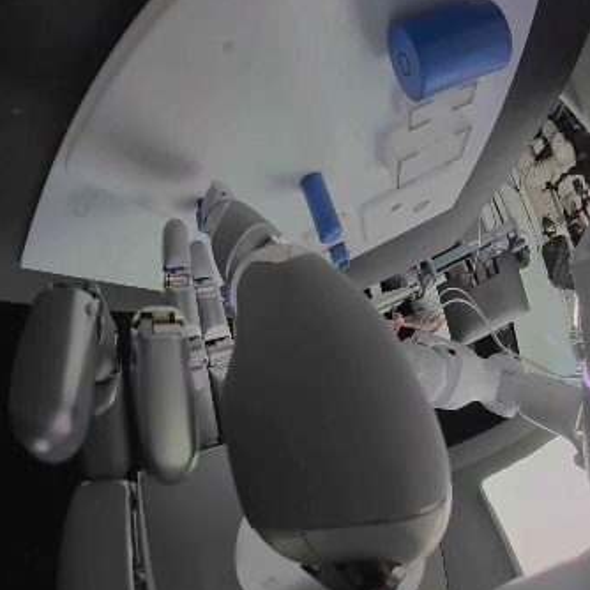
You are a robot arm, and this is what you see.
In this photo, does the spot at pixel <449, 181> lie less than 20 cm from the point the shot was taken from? no
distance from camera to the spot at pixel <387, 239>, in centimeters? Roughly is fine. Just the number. 38
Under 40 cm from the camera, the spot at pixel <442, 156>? yes
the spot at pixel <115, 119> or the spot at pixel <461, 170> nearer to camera spot at pixel <115, 119>
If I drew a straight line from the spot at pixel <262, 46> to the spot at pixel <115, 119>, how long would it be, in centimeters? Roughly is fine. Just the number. 7
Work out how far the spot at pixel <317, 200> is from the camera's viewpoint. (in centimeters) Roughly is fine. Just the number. 15
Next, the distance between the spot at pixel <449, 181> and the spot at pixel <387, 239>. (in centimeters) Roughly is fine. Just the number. 13
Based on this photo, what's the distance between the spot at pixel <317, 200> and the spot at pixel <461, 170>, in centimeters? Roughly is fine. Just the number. 23
